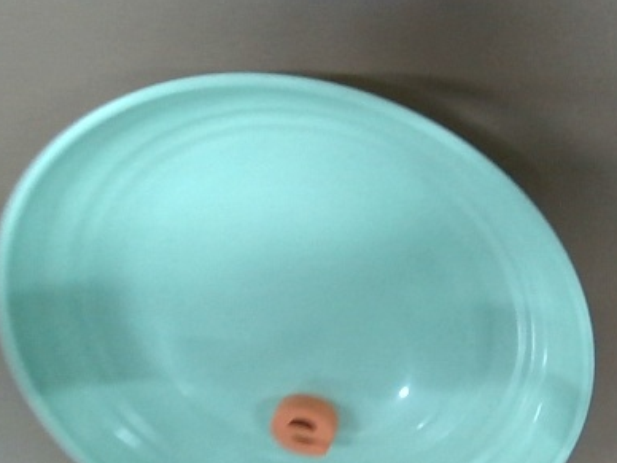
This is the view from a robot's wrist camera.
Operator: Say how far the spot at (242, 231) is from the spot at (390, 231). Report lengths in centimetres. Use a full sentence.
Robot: The direct distance between the spot at (242, 231) and the spot at (390, 231) works out to 5.0 centimetres.
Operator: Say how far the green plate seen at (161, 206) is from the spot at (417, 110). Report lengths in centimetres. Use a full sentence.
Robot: The direct distance between the green plate seen at (161, 206) and the spot at (417, 110) works out to 9.0 centimetres.
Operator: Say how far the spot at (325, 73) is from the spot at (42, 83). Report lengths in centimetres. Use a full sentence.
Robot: The direct distance between the spot at (325, 73) and the spot at (42, 83) works out to 9.0 centimetres.
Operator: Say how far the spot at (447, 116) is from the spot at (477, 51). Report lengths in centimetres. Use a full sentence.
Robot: The direct distance between the spot at (447, 116) and the spot at (477, 51) works out to 2.0 centimetres.
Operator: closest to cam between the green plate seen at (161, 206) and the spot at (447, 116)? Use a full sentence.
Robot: Between the green plate seen at (161, 206) and the spot at (447, 116), the one closer to the camera is the spot at (447, 116).
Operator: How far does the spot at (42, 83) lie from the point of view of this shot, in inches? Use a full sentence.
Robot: From where the picture was taken, the spot at (42, 83) is about 8.2 inches away.
